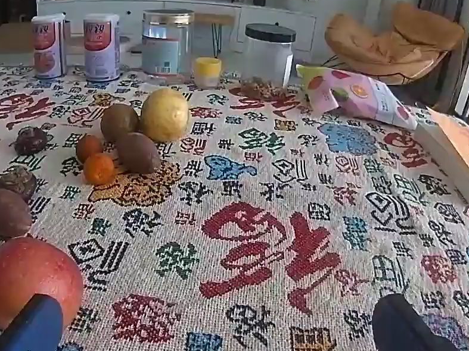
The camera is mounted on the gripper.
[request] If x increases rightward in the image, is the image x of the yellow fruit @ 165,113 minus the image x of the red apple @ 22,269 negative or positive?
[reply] Positive
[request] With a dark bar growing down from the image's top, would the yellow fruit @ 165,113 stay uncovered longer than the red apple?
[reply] No
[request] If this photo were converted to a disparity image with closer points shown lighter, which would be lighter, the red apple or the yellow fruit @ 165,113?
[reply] The red apple
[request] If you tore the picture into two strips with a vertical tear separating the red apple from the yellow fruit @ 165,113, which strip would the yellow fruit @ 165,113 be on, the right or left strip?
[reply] Right
